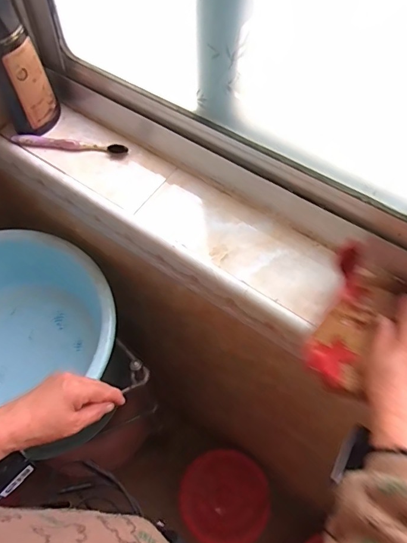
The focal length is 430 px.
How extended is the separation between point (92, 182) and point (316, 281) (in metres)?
0.349

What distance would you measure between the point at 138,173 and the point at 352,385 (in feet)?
1.316

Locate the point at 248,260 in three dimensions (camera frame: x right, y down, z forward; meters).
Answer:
(0.059, -0.015, 0.556)

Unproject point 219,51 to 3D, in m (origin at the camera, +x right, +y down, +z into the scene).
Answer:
(0.017, -0.237, 0.462)

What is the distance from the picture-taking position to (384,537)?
0.348 metres

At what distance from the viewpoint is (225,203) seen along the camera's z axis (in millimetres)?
591

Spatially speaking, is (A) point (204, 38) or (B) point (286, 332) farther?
(B) point (286, 332)

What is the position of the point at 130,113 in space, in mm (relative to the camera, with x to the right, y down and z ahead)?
(-113, -244, 662)

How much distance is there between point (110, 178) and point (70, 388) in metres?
0.306

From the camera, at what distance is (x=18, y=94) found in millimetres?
584

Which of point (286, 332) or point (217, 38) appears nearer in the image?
point (217, 38)

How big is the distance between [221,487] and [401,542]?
793 mm

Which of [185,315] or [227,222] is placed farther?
[185,315]

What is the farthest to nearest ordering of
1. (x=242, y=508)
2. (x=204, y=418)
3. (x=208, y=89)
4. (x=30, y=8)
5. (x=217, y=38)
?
1. (x=204, y=418)
2. (x=242, y=508)
3. (x=30, y=8)
4. (x=208, y=89)
5. (x=217, y=38)

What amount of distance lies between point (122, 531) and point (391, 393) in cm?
29.3

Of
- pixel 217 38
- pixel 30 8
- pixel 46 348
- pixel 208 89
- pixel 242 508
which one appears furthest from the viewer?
pixel 242 508

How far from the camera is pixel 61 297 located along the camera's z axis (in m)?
0.814

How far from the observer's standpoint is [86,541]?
0.348 meters

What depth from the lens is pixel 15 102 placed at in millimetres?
607

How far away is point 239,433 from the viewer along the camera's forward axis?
1.084m

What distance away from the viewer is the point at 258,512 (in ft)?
3.346

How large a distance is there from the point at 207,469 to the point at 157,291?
612mm

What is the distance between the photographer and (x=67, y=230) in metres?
0.835
